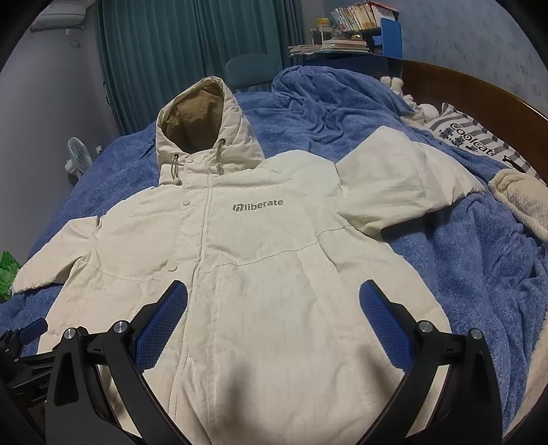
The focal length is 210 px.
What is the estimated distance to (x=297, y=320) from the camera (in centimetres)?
18.8

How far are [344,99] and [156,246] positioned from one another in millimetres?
816

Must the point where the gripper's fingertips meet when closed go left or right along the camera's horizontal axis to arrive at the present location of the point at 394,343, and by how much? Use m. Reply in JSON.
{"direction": "right", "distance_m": 0.049}

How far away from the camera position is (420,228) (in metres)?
0.27

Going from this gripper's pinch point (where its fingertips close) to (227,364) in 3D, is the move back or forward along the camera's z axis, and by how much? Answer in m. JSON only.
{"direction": "forward", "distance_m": 0.027}

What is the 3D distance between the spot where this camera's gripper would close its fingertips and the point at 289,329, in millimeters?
81

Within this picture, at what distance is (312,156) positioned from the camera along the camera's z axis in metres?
0.44

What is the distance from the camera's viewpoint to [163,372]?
14.9cm

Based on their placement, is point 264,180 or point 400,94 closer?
point 264,180

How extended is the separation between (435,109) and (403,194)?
103.3cm

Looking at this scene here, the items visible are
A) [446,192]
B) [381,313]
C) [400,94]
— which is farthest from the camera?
[400,94]

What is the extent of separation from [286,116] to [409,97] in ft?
2.88

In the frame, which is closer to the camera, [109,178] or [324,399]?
[324,399]

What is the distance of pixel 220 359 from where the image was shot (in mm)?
162

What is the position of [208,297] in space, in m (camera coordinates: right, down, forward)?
(-0.078, 0.085, 0.228)

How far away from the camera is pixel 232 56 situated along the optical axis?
1741mm

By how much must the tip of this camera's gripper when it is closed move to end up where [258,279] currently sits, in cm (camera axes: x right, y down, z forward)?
(-2.1, 2.9, 11.7)

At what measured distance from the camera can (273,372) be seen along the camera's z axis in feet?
0.48

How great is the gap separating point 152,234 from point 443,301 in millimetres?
468

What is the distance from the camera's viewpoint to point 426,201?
25.3 cm

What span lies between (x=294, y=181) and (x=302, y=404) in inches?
13.60

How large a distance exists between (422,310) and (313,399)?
0.12m

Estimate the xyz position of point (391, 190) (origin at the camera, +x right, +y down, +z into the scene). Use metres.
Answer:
(0.171, -0.050, 0.272)

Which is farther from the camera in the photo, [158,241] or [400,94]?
[400,94]

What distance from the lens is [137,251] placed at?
1.053 ft

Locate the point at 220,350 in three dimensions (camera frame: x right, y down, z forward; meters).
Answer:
(-0.051, 0.120, 0.170)

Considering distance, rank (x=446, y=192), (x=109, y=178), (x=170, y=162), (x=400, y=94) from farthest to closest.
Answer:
(x=400, y=94) → (x=109, y=178) → (x=170, y=162) → (x=446, y=192)
